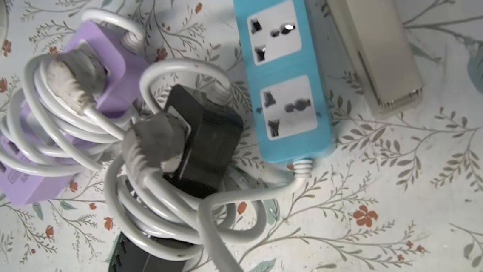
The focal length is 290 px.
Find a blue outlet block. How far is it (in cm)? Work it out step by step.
Location: (293, 124)
Edge pixels: (242, 46), (311, 33)
Size in pixels = sqrt((311 - 242)**2 + (46 - 33)**2) = 70 px
Actual size ~ 4.9 cm
Depth = focal length * actual size / size in pixels = 290 * 4.9 / 70 = 20.3 cm
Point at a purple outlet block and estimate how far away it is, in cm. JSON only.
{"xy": [26, 190], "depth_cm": 23.8}
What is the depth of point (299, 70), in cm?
18.8
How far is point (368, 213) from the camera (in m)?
0.198
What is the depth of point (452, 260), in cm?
18.1
